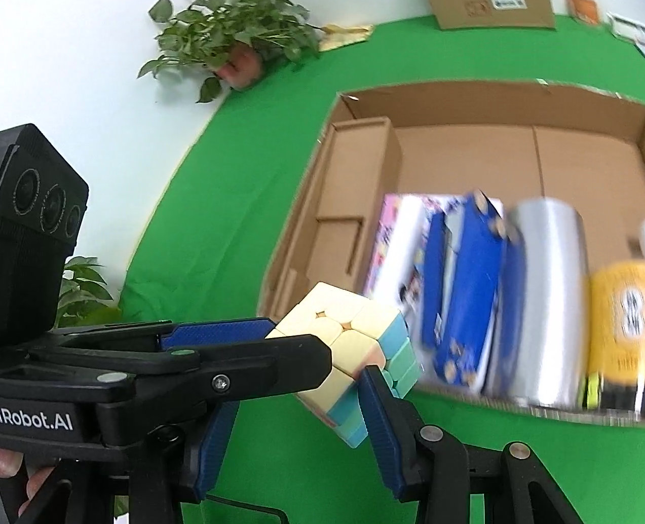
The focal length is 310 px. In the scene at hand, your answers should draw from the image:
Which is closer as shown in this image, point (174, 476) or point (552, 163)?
point (174, 476)

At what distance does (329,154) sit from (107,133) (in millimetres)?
744

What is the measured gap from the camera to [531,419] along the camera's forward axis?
21.4cm

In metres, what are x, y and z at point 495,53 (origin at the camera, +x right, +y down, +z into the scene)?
(0.318, -0.386, 0.413)

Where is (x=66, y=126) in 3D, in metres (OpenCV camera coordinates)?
(-0.700, -0.405, 0.595)

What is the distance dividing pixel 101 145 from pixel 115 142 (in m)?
0.043

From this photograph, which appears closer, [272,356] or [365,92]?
[272,356]

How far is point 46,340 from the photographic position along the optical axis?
0.068 meters

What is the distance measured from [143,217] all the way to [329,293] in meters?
0.880

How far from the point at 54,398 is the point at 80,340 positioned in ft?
0.143

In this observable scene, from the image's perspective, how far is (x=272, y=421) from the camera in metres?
0.330

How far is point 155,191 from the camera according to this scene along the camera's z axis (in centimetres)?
85.2

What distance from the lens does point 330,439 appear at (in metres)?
0.292

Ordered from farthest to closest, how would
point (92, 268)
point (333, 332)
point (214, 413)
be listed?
point (92, 268) > point (333, 332) > point (214, 413)

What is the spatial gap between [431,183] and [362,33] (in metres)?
0.572

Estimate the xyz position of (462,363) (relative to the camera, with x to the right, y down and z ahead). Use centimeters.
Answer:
(11.0, 7.6, 21.7)

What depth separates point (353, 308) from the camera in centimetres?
14.3

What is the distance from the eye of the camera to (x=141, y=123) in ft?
2.526

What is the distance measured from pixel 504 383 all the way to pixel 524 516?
188mm

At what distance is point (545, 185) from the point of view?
0.278 m

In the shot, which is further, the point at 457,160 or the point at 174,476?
the point at 457,160

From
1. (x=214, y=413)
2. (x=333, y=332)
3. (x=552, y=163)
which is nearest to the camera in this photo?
(x=214, y=413)

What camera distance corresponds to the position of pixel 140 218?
82.6cm
